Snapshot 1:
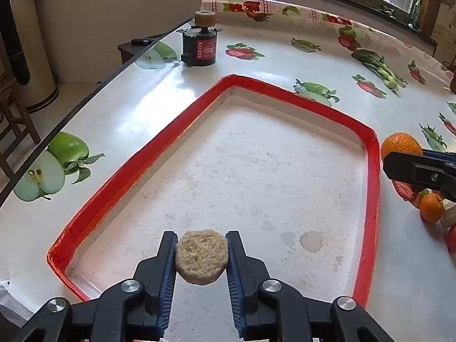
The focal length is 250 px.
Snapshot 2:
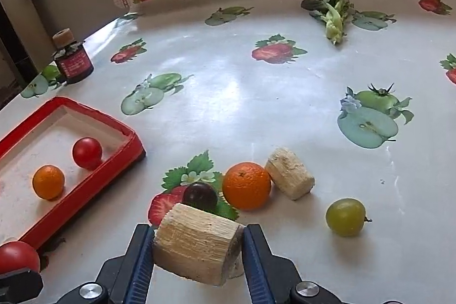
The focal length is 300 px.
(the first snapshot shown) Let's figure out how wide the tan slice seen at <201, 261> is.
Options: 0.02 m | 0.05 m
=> 0.02 m
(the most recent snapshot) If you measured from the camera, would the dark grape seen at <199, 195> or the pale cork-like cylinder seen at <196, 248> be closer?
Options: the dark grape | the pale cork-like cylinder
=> the pale cork-like cylinder
